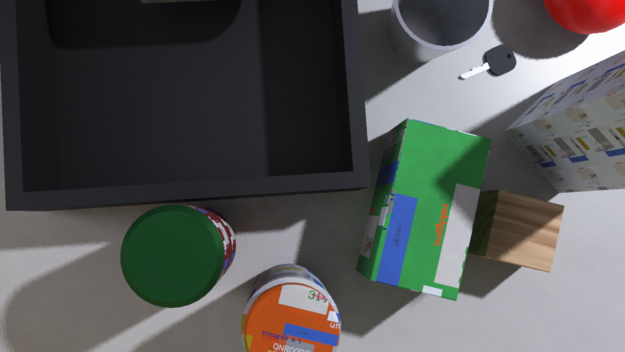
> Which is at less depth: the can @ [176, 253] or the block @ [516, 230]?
The can is nearer the lens.
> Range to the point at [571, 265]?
Around 515 millimetres.
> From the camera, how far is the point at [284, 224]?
Roughly 501 millimetres.
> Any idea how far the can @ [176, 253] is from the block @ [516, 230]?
259 millimetres or so.
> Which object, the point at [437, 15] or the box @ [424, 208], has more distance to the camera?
The point at [437, 15] sits farther back.
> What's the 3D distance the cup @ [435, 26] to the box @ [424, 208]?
Estimated: 177 millimetres.
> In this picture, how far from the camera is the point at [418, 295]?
Close to 505 millimetres.
